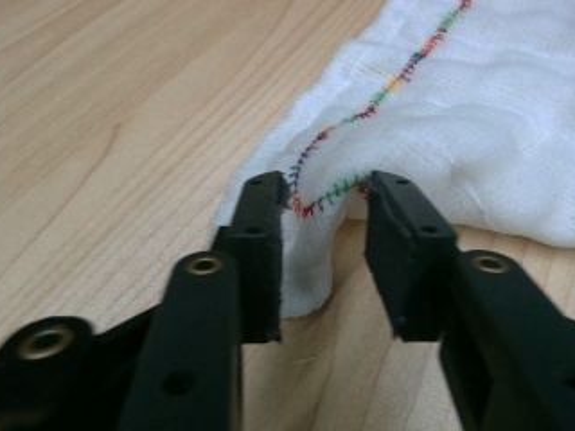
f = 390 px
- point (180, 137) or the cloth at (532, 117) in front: cloth at (532, 117)
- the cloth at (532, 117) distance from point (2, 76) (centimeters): 20.3
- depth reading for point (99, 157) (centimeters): 14.3
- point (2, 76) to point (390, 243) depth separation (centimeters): 8.0
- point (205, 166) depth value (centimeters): 14.1
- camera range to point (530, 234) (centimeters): 11.0
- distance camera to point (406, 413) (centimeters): 10.4
